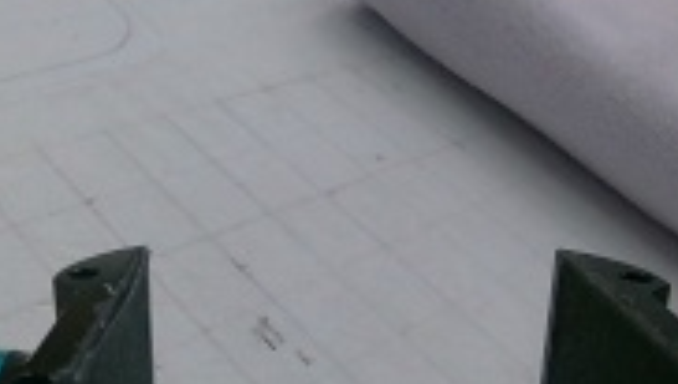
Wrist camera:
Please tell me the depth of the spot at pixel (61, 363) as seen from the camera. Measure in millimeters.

Approximately 70 mm.

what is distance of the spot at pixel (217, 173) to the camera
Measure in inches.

Somewhere near 8.6 in.

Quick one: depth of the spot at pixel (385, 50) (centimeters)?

The camera is 30.3 cm from the spot at pixel (385, 50).

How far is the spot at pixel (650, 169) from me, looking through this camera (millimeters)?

It's 238 mm away.

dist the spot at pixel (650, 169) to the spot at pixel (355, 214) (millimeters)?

86 mm

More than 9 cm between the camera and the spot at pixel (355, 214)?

Yep.

